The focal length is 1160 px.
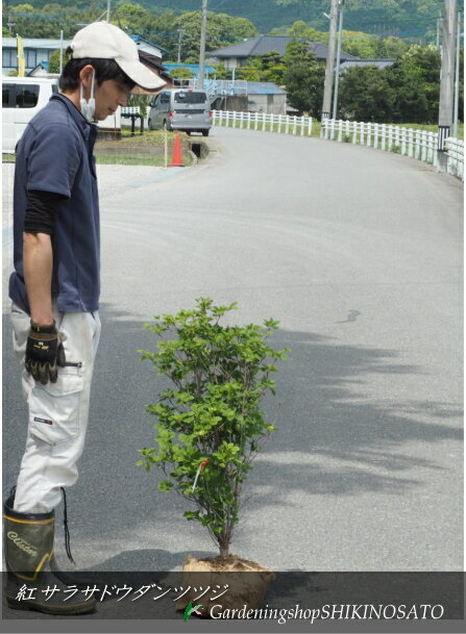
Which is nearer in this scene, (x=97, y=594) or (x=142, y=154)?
(x=97, y=594)

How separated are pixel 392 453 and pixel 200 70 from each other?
60.0 metres

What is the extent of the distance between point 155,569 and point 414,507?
1.46 meters

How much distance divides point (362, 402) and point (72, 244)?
3.85m

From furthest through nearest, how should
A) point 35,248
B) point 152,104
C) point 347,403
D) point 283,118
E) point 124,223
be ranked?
point 283,118, point 152,104, point 124,223, point 347,403, point 35,248

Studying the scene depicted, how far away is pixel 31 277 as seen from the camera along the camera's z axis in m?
3.79

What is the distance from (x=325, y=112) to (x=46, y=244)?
47.5 metres

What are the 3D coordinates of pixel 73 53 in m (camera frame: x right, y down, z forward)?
(-0.55, -0.90, 3.96)

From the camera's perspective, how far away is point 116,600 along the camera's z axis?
13.7ft

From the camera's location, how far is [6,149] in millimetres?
31156

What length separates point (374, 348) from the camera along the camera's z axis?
30.2 feet

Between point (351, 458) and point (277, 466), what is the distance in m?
0.44

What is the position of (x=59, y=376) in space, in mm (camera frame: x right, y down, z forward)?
(-587, 201, 3928)

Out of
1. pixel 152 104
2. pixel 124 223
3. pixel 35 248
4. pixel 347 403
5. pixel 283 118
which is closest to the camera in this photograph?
pixel 35 248

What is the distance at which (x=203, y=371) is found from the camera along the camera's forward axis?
4230mm

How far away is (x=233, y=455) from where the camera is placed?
13.0 ft

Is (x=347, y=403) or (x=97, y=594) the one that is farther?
(x=347, y=403)

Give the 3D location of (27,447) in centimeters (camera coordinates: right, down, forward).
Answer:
(-72, 45, 404)

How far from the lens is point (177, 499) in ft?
17.8

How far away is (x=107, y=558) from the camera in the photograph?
459 centimetres

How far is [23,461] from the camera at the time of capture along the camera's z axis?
159 inches

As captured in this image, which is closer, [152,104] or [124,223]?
[124,223]

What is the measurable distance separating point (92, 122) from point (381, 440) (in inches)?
125
